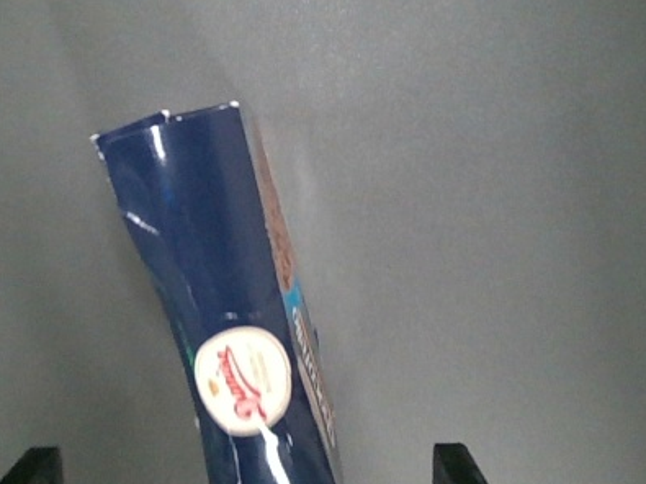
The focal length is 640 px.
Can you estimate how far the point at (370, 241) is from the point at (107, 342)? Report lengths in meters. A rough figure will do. Around 0.16 meters.
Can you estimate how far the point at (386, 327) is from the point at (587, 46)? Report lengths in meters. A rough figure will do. Around 0.18 meters.
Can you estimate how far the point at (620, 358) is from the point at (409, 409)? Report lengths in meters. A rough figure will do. Around 0.12 meters.
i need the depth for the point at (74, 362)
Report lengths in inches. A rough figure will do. It's roughly 14 inches from the lens.
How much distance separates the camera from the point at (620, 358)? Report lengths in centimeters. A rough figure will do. Its depth is about 36 centimeters.
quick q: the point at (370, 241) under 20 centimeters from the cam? No
